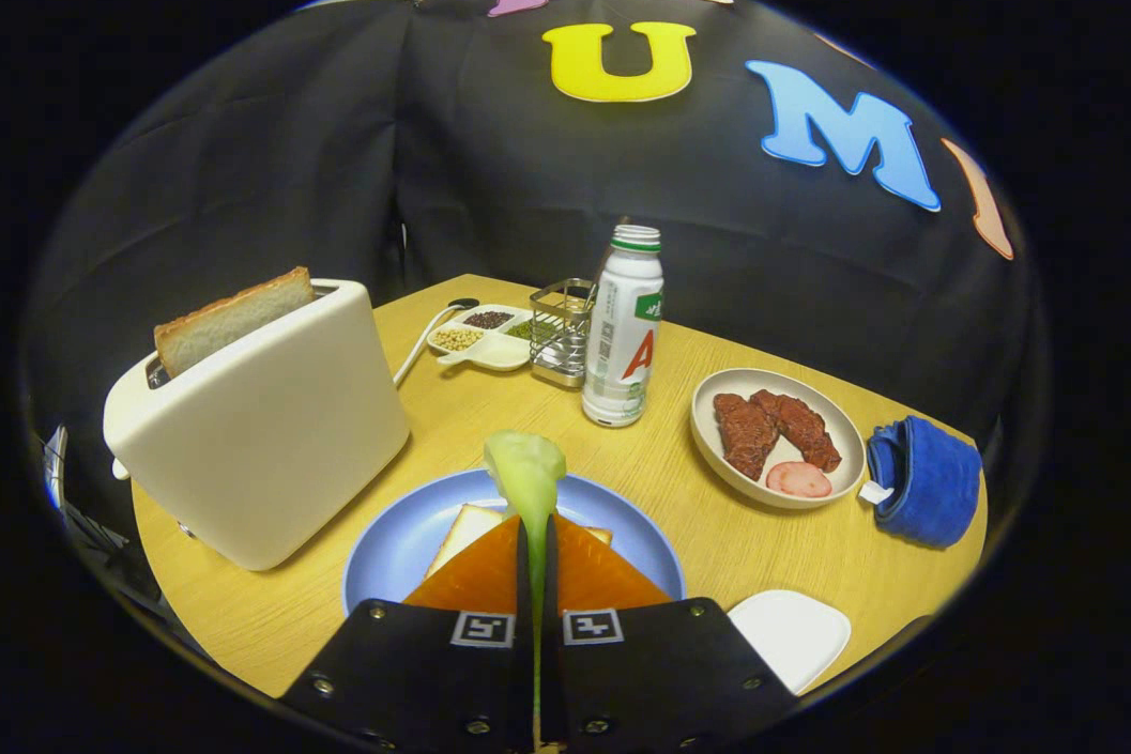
How far is the white toaster at (250, 440) from where the picture was taken?
[1] 286 mm [2] 148 mm [3] 77 mm
Answer:
[2]
How wide does the white bottle at (626, 311) measure?
[1] 57 mm [2] 90 mm [3] 35 mm [4] 22 mm
Answer:
[1]
Which is nearer to the camera, would you say: the white bottle at (626, 311) or the blue plate at (398, 543)?
[1] the white bottle [2] the blue plate
Answer:
[2]
What is the true 3D distance from the blue plate at (398, 543) to the white bottle at (626, 311)?
[1] 476 mm [2] 151 mm [3] 845 mm [4] 268 mm
Answer:
[4]
